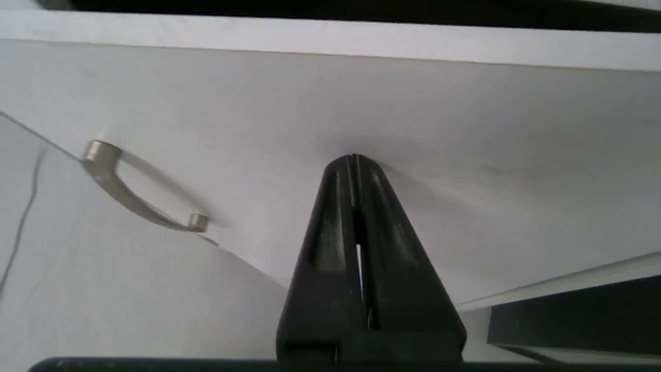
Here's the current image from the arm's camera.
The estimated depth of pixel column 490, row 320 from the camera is 82 cm.
